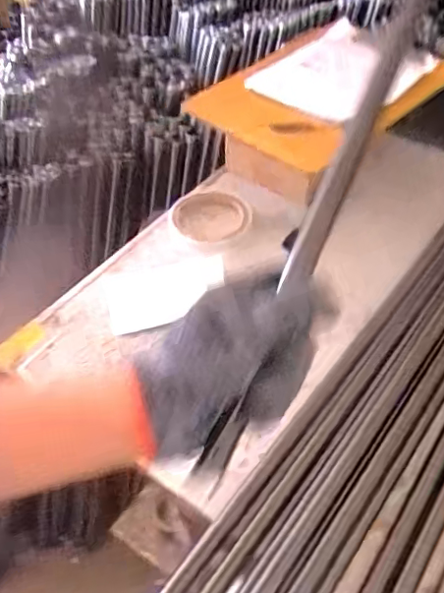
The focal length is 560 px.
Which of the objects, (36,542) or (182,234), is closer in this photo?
(182,234)

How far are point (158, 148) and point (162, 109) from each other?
96 mm

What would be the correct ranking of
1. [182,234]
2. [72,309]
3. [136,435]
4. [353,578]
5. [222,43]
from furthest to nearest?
1. [222,43]
2. [182,234]
3. [72,309]
4. [353,578]
5. [136,435]

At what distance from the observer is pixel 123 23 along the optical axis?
113.5cm

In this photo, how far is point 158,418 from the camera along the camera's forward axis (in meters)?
0.280

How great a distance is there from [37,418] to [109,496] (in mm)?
1054

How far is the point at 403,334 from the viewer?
0.547m

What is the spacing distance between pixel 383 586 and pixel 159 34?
3.469 feet

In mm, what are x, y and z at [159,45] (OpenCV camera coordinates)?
(-120, -465, 1103)

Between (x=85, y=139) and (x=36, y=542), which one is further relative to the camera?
(x=36, y=542)

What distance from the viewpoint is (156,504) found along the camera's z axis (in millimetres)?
973

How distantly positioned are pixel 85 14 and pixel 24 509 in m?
1.037

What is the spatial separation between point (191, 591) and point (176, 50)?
989 millimetres

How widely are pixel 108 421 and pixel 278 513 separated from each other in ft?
0.701

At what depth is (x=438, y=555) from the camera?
0.417 m

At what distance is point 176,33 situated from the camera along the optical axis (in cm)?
111.3

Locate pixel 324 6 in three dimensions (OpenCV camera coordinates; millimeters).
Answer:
(170, -477, 985)

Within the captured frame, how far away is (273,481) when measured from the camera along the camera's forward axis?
1.478 feet

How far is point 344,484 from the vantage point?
0.448 metres

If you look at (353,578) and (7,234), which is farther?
(7,234)

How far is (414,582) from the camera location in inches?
15.93

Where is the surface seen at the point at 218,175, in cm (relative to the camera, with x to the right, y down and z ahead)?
(-0.6, -15.2, 74.4)

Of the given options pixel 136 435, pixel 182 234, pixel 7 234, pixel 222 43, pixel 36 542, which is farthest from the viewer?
pixel 36 542
